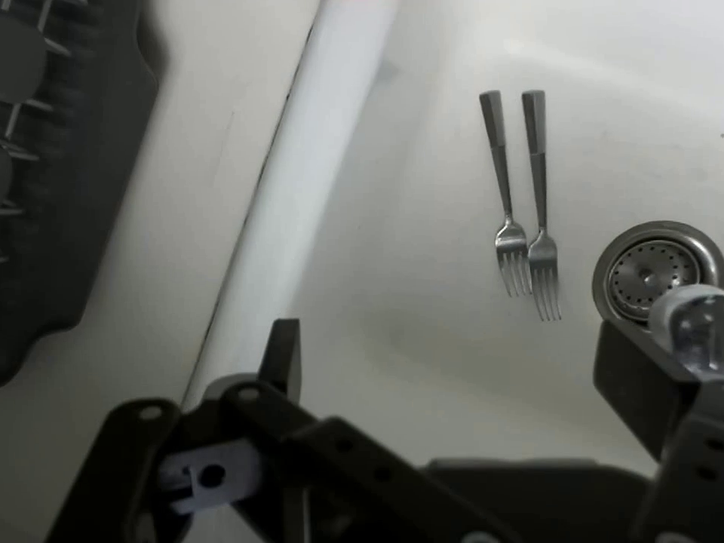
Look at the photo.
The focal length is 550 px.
| Euclidean distance pixel (193, 242) to the drain near (653, 272) | 0.405 m. |
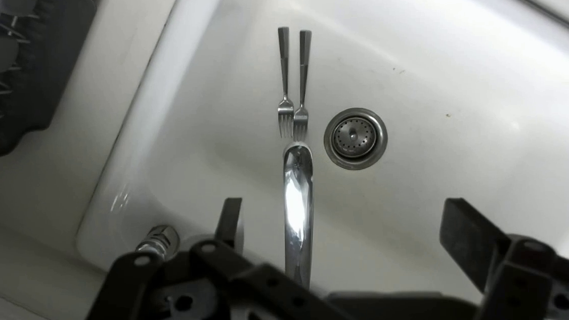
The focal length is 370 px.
| Euclidean distance the sink near (229, 117) to pixel (161, 186) | 0.189 m. |
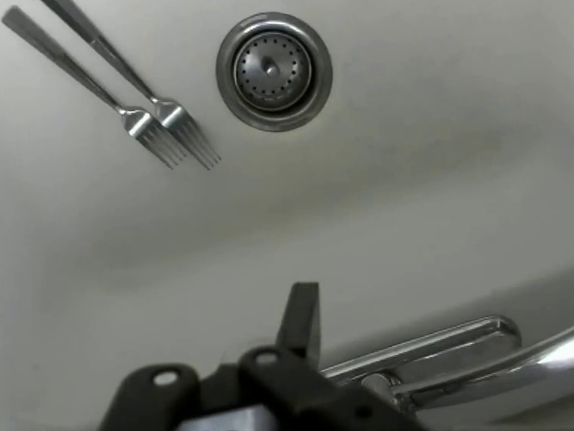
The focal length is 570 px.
| Euclidean distance pixel (193, 422) to pixel (560, 237) | 0.479 m. |
